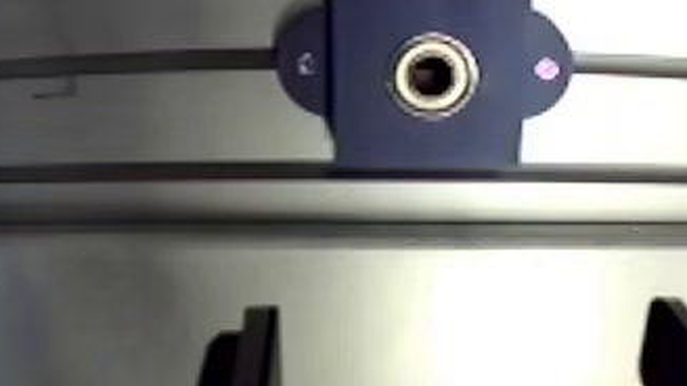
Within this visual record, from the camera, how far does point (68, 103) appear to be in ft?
1.094

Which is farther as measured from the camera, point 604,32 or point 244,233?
point 244,233

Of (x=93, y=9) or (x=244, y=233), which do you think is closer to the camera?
(x=93, y=9)

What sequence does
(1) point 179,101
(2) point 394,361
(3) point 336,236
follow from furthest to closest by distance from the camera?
1. (2) point 394,361
2. (3) point 336,236
3. (1) point 179,101

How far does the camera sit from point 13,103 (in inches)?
13.11

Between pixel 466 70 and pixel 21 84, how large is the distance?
7.40 inches

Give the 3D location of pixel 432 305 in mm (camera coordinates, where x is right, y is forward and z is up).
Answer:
(41, 364, -51)

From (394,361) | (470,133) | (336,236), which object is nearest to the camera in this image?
(470,133)

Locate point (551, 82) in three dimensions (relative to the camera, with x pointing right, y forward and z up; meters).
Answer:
(0.084, 0.316, 0.045)

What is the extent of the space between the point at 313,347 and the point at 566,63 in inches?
6.84

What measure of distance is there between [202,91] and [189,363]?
13.5cm

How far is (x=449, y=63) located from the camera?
0.302 metres

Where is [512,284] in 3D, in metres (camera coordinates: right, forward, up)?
(0.077, 0.359, -0.041)

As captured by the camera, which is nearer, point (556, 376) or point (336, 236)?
point (336, 236)

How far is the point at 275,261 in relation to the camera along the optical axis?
355 millimetres

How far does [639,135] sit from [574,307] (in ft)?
0.282

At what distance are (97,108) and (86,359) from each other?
129 millimetres

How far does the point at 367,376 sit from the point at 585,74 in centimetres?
17.4

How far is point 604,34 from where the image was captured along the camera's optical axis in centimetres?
31.7

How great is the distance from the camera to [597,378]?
381 mm

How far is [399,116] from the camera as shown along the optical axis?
30.9cm

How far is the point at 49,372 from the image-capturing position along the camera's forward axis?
0.383 metres

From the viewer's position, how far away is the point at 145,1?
0.314 metres
